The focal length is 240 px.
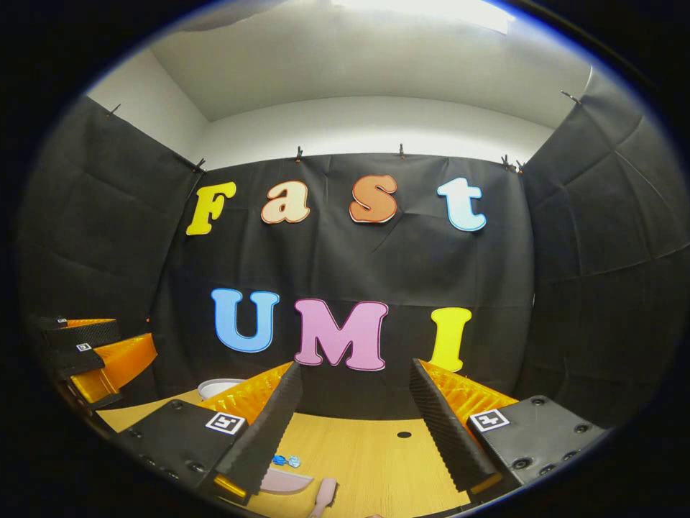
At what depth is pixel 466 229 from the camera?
92.8 cm

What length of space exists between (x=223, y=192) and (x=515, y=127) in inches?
136.75

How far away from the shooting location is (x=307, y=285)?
2.911 ft

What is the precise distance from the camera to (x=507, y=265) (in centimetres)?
85.5

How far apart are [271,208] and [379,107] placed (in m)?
2.337

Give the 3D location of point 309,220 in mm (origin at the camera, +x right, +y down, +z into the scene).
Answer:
(-154, -188, 969)

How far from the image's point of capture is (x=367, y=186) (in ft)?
3.337

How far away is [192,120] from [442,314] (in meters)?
3.557

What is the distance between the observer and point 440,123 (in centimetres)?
205.6

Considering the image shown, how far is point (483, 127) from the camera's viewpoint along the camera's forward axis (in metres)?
1.985

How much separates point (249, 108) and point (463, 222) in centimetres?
321.8

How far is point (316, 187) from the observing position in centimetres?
105.0

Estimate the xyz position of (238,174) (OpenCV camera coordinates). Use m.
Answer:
(-0.619, -0.559, 1.155)

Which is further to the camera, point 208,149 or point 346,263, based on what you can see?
point 208,149

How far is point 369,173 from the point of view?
3.446 ft

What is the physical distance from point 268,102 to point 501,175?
9.875 feet

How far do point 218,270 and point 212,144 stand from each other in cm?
242.2

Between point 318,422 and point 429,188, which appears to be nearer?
point 318,422

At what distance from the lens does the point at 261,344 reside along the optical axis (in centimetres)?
83.4

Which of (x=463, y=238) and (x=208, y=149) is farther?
(x=208, y=149)

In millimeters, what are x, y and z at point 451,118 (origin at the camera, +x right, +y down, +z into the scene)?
(1264, -1960, 2083)
